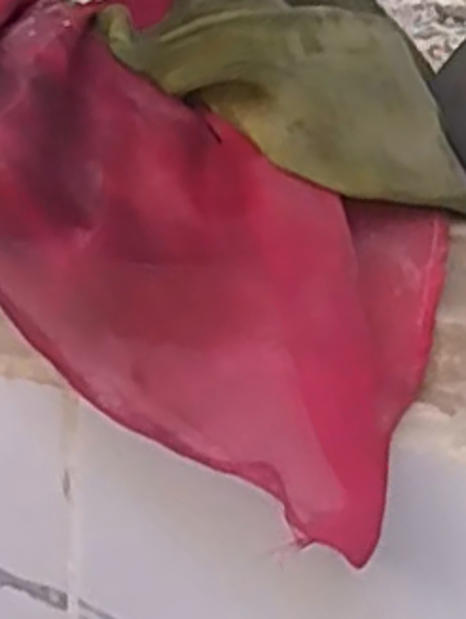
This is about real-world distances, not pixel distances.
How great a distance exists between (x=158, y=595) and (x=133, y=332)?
4.07 inches

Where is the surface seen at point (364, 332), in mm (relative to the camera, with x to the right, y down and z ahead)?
(36, 6, 290)

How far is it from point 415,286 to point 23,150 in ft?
0.37

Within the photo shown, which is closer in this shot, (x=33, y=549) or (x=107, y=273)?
(x=107, y=273)

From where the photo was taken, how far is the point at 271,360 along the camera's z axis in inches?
11.58

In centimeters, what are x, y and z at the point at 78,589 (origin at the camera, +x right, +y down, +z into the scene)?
(-5.0, 9.1, 36.3)

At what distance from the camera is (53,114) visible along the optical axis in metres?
0.30

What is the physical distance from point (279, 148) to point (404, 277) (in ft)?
0.16

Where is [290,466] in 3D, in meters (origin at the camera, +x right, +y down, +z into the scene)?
(0.016, 0.042, 0.295)

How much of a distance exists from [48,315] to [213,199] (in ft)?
0.18

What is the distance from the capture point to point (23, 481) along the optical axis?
347mm

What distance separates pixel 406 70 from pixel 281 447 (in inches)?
4.30

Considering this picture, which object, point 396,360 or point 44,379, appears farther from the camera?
point 44,379

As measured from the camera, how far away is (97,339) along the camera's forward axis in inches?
11.84

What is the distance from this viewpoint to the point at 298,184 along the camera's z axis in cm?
28.8

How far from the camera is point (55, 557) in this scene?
359 mm

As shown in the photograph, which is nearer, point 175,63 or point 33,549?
point 175,63

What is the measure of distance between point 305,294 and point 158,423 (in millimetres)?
54

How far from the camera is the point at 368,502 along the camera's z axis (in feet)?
0.97

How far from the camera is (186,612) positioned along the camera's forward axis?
0.36m

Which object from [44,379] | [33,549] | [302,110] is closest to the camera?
[302,110]

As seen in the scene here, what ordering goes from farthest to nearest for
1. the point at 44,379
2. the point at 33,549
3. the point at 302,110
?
1. the point at 33,549
2. the point at 44,379
3. the point at 302,110

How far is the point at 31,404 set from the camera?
0.33 m
